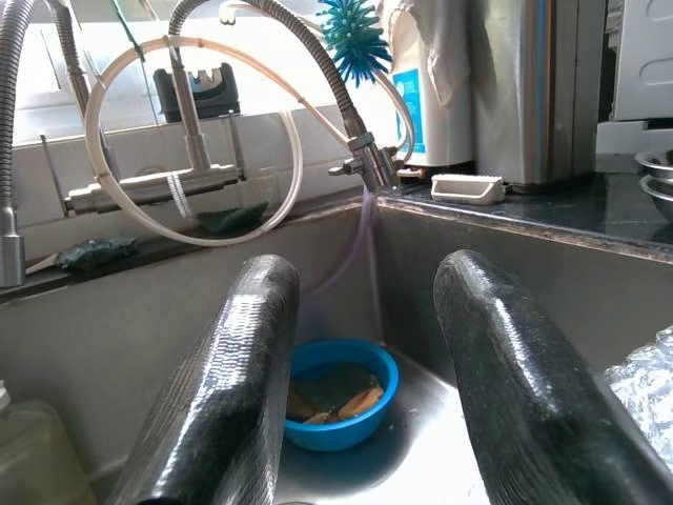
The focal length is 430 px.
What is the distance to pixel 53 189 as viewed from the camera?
0.43m

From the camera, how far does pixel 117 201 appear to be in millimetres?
418

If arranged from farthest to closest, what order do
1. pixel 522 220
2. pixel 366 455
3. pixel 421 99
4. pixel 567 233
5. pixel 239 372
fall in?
pixel 421 99 > pixel 366 455 > pixel 522 220 > pixel 567 233 > pixel 239 372

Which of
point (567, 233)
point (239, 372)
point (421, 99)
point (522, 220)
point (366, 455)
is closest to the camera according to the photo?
point (239, 372)

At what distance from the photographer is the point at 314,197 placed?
0.58 metres

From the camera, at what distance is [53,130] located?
1.578 feet

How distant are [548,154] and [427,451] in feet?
1.09

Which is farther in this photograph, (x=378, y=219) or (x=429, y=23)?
(x=378, y=219)

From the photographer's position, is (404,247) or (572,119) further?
(404,247)

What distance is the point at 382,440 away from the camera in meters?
0.45

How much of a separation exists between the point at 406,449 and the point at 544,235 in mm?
254

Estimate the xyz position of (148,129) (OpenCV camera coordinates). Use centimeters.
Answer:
(-21.3, -13.1, 48.0)

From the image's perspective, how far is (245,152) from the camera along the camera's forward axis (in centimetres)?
51.7

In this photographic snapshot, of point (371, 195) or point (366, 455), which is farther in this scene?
point (371, 195)

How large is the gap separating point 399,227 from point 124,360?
0.34 metres

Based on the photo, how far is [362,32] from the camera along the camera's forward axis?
393mm

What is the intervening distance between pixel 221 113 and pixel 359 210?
0.21 m

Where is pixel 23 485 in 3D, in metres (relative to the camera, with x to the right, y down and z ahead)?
(-0.267, 0.204, 0.362)

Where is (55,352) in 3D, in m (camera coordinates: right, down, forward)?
(-0.274, 0.104, 0.412)

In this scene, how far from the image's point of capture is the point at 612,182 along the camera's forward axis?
44.2cm

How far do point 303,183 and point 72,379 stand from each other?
0.34 m

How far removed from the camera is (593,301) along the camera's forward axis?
0.33m

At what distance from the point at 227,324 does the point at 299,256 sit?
0.47 metres
